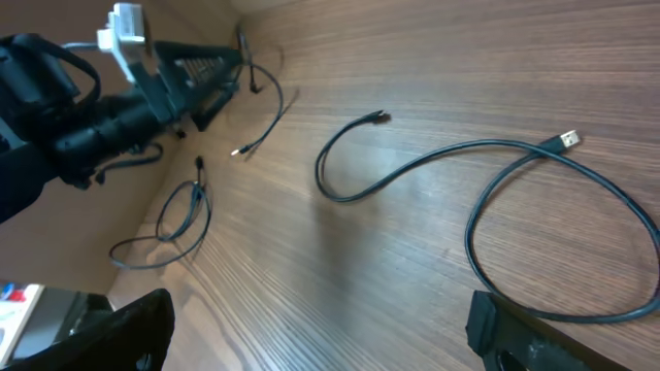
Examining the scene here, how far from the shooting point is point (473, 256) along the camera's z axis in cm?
32.2

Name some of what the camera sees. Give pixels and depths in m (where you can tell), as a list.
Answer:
- slack strand (281, 102)
- silver-tipped plug (567, 138): 0.303 m

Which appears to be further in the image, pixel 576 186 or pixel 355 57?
pixel 355 57

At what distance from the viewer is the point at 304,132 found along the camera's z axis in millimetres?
547

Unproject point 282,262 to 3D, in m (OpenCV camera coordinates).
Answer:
(-0.064, 0.111, 0.480)

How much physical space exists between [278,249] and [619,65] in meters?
0.437

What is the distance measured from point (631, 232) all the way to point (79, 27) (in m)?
0.908

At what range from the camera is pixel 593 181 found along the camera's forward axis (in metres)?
0.283

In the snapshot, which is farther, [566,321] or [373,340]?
[373,340]

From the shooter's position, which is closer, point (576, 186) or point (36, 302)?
point (576, 186)

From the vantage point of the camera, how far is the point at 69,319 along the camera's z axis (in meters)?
1.933

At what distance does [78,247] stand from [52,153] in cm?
56.7

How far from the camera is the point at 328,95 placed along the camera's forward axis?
1.778 ft

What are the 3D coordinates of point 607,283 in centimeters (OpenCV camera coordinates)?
(21.8, 7.7, 25.6)

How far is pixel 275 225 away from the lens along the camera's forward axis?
514mm

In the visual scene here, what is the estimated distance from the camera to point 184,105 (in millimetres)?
296

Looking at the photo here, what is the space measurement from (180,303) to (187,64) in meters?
0.463

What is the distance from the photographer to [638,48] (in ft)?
0.971
